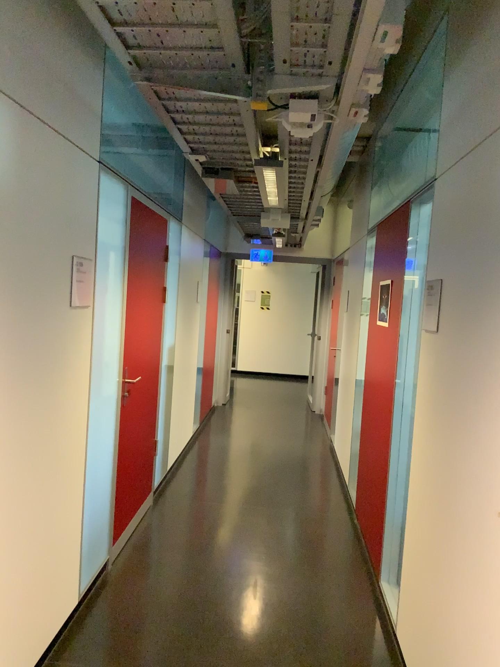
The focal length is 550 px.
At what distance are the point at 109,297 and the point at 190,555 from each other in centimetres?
163

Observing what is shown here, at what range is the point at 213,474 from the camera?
15.8 ft

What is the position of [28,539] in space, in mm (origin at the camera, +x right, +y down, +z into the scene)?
(-812, 785, 2043)

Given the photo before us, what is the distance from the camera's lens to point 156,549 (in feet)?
11.0

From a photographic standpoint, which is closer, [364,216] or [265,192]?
[265,192]

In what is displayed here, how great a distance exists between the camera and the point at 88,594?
9.13 ft

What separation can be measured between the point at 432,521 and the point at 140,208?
7.41 feet

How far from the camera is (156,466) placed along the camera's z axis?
14.6 feet

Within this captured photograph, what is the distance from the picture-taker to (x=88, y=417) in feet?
8.56

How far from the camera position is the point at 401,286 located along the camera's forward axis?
321 cm

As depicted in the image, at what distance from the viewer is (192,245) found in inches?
195

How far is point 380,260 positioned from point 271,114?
1.90 m

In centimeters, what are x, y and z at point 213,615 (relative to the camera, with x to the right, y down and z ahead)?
(-18, 143, 274)

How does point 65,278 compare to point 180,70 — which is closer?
point 180,70

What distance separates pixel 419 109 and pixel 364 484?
2.88 meters

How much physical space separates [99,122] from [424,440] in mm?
1986

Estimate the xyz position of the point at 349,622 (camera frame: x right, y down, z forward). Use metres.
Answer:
(0.50, 1.47, 2.75)

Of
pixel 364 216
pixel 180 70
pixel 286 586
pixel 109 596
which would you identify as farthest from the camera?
pixel 364 216

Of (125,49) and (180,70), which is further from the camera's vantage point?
(180,70)

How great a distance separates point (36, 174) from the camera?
1.89 metres

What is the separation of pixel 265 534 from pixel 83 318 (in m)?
2.07

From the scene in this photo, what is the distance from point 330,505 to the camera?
14.0 feet

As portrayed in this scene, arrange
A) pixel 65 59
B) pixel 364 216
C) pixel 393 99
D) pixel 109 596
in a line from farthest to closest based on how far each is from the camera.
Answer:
1. pixel 364 216
2. pixel 393 99
3. pixel 109 596
4. pixel 65 59
